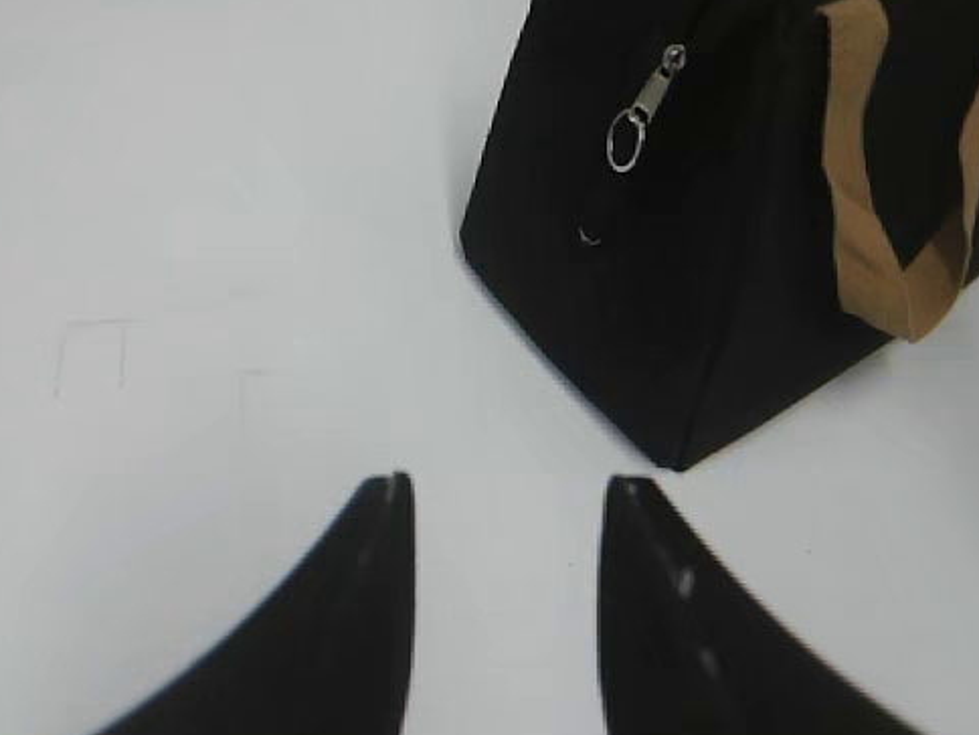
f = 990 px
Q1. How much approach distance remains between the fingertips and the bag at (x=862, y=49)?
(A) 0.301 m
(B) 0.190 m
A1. (B) 0.190 m

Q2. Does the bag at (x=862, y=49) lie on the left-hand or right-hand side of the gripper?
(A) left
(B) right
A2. (B) right

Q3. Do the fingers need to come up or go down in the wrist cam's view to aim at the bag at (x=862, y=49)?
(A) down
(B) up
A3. (B) up

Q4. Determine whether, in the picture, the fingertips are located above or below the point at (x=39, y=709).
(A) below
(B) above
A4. (B) above

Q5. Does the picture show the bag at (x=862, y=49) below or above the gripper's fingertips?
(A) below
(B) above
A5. (B) above

